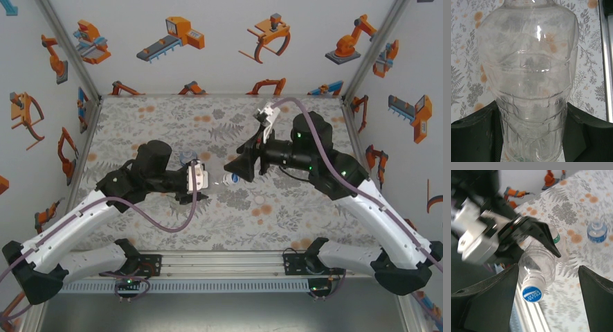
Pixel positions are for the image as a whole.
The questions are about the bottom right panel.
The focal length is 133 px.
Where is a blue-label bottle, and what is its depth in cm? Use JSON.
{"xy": [597, 232], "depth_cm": 41.8}
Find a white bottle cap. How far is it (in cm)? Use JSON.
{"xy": [532, 293], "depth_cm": 16.8}
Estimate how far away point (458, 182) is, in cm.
18.9
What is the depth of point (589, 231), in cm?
43.7
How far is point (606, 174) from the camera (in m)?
0.67
